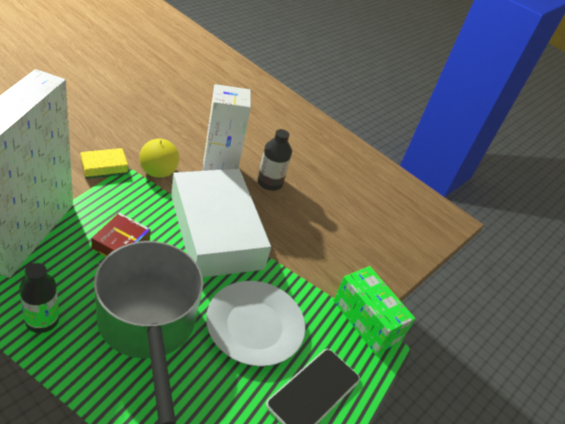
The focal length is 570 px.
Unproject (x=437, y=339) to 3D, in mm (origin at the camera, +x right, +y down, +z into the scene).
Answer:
(509, 419, 1910)

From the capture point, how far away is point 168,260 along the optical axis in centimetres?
99.5

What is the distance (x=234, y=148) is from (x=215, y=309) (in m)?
0.36

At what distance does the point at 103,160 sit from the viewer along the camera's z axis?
3.889 ft

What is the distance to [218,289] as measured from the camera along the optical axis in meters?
1.05

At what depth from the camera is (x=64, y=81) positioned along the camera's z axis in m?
0.92

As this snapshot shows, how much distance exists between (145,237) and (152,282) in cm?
9.4

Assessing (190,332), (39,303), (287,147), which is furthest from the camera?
(287,147)

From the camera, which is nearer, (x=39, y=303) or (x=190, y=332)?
(x=39, y=303)

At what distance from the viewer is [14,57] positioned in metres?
1.43

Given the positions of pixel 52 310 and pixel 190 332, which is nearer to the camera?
pixel 52 310

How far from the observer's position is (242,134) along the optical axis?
3.821 feet

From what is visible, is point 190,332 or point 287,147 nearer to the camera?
point 190,332

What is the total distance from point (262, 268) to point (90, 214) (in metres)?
0.35

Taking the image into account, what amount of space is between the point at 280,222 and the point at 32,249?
19.07 inches

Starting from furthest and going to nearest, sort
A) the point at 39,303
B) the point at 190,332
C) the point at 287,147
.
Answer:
the point at 287,147
the point at 190,332
the point at 39,303

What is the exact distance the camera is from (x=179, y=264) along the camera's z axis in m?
0.99

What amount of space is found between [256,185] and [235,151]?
0.356 feet

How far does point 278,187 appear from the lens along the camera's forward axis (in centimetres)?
127.0

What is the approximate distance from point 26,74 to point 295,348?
0.96m

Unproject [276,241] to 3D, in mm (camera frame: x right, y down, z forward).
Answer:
(-12, 60, 1164)

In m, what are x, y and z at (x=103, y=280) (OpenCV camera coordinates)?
(-0.297, 0.114, 0.943)

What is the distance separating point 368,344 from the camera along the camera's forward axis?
1.03 meters
